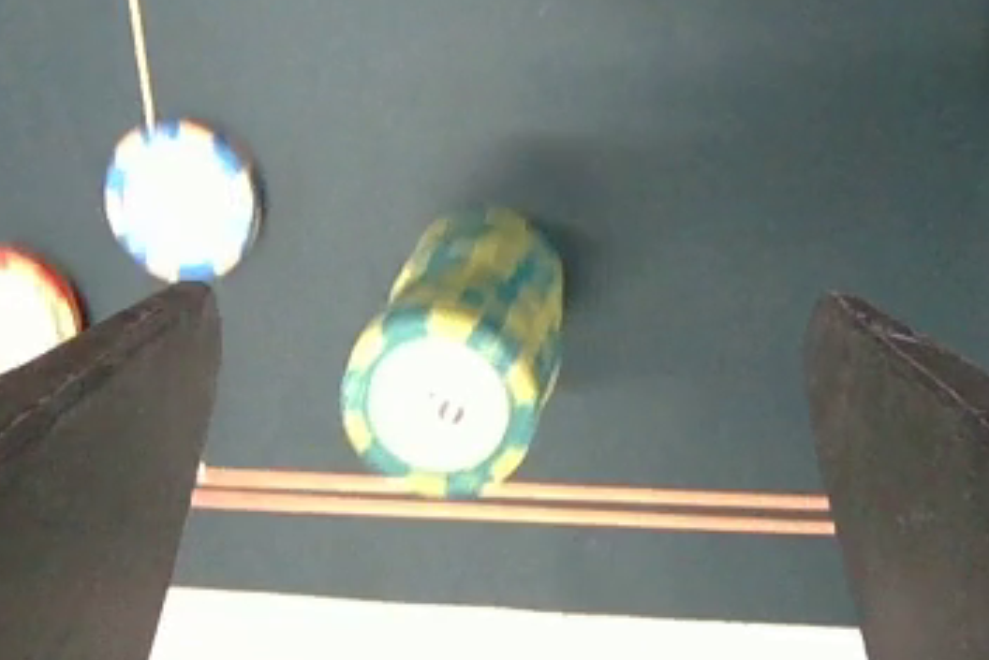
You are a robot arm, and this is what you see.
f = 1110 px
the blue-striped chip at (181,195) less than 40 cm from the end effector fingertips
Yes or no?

Yes

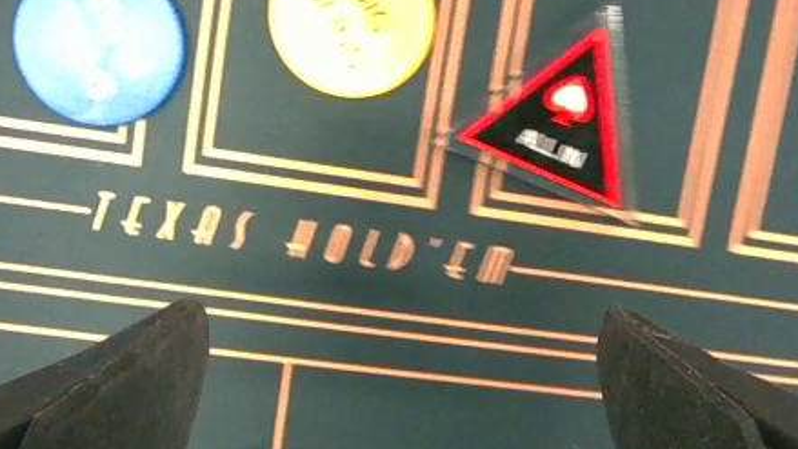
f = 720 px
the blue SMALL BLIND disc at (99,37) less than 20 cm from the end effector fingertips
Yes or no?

Yes

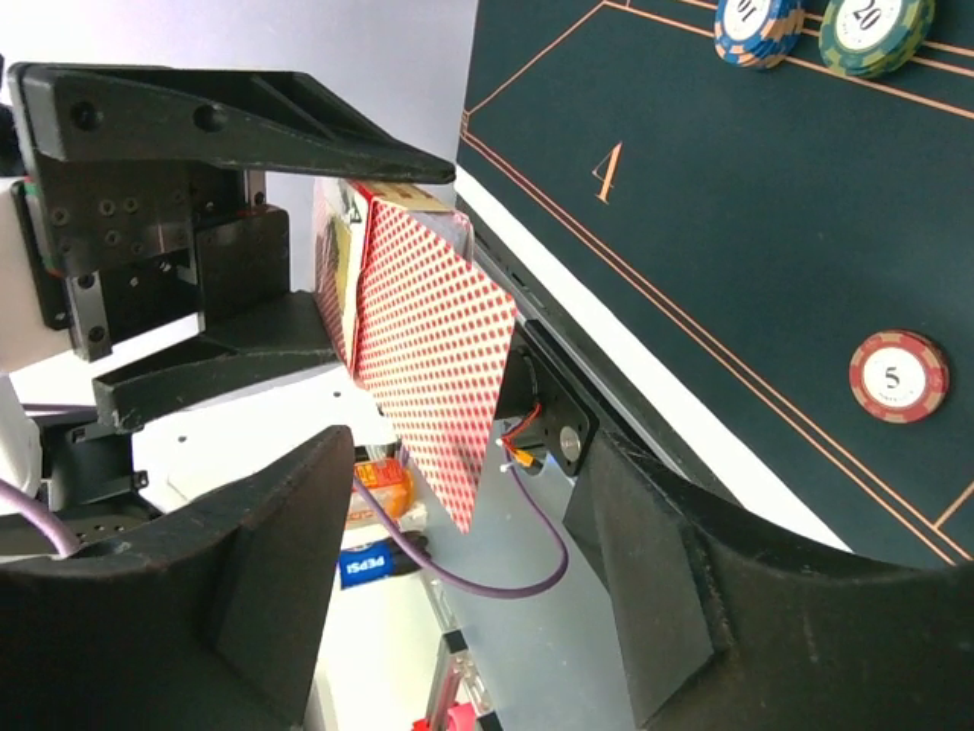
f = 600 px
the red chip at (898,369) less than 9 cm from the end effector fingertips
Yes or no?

No

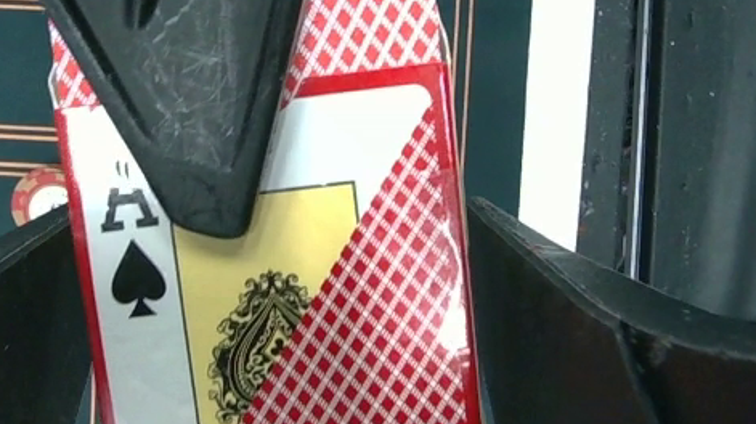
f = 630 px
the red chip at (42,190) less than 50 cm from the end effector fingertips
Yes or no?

Yes

